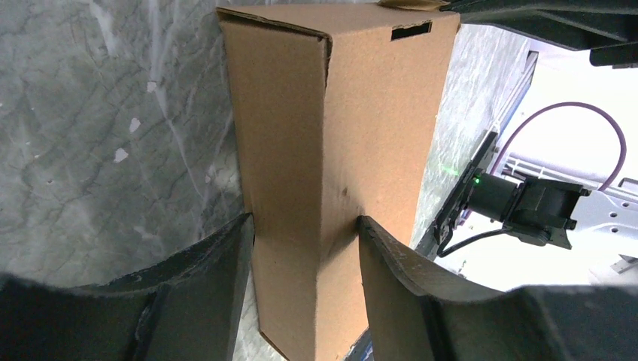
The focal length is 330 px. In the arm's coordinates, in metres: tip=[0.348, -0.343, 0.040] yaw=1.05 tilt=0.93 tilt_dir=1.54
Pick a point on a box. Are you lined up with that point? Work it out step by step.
Box: at (338, 67)
Spot straight below the gripper: (304, 220)
Error right in the image: about -0.013 m (measured in the arm's xy plane; from this camera angle, the point appears right of the landing spot)
Error up in the image: about 0.072 m
Image right, in the arm's axes = (cos(yaw), sin(yaw)) = (cos(1.05), sin(1.05)) = (0.498, 0.867)
Image up, in the arm's axes = (-sin(yaw), cos(yaw)) = (-0.867, 0.498)
Move = error right * image right + error up * image up = -0.013 * (0.498, 0.867) + 0.072 * (-0.867, 0.498) = (-0.069, 0.025) m
Goal = tip + move = (0.348, -0.343) + (-0.069, 0.025) = (0.279, -0.318) m
Length of the move = sqrt((-0.069)^2 + 0.025^2) = 0.073 m
Lined up (within 0.02 m)? 0.073 >= 0.02, so no
